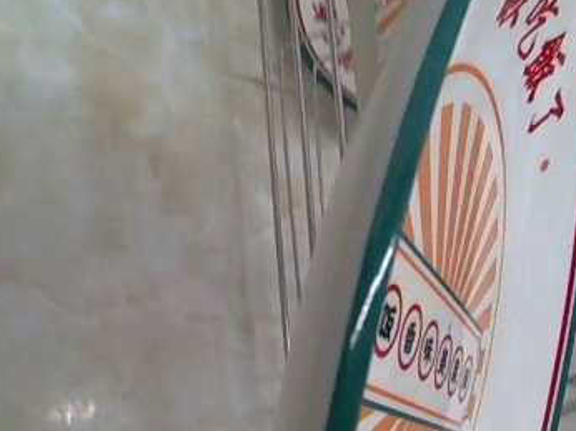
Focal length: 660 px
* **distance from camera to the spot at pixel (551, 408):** 214mm
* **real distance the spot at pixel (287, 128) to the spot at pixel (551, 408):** 251mm
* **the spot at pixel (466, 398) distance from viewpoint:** 176mm
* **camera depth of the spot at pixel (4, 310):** 260mm
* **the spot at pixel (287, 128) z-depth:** 417mm
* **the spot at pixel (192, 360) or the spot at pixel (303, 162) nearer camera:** The spot at pixel (192, 360)
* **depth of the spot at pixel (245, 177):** 381mm
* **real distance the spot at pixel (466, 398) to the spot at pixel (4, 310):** 184mm
